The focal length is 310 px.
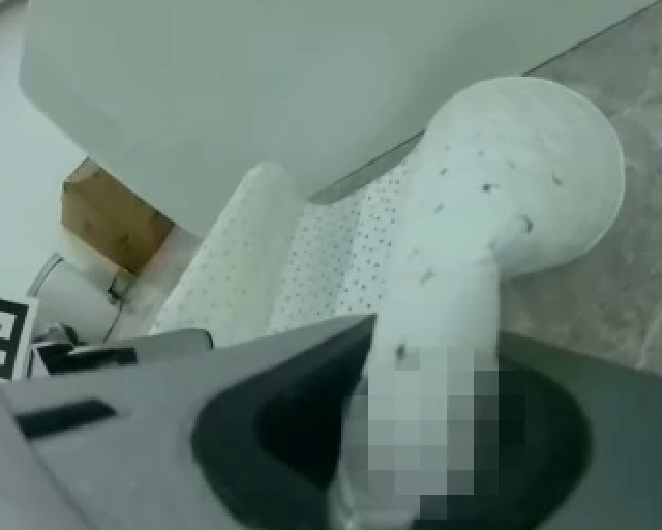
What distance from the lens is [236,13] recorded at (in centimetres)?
26.5

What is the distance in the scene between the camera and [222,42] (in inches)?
11.76

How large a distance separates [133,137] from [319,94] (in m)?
0.35

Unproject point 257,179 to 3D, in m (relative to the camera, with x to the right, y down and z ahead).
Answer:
(-0.072, -0.078, 0.295)

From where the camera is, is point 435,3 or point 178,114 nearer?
point 435,3

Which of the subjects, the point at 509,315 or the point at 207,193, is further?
the point at 207,193

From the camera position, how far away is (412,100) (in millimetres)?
306

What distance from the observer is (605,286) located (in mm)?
136

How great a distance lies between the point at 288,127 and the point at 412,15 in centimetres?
21.2

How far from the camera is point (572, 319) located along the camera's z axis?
14.6cm

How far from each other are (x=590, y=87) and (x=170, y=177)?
624mm

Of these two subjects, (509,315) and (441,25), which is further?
(441,25)

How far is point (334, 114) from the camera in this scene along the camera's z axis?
0.35 m

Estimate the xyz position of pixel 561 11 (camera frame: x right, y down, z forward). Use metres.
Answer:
(0.210, -0.228, 0.174)

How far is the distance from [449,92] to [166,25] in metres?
0.35

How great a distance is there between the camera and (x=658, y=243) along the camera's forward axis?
11.5 cm

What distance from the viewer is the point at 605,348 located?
0.13 meters

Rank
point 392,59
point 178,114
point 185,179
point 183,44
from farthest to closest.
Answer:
point 185,179 → point 178,114 → point 183,44 → point 392,59

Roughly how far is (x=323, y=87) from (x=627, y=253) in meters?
0.33

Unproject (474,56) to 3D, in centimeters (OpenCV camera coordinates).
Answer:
(14.0, -20.5, 24.3)

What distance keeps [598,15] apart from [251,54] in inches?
15.01

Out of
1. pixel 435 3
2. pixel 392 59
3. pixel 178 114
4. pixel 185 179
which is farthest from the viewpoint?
pixel 185 179

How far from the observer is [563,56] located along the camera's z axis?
0.681 feet
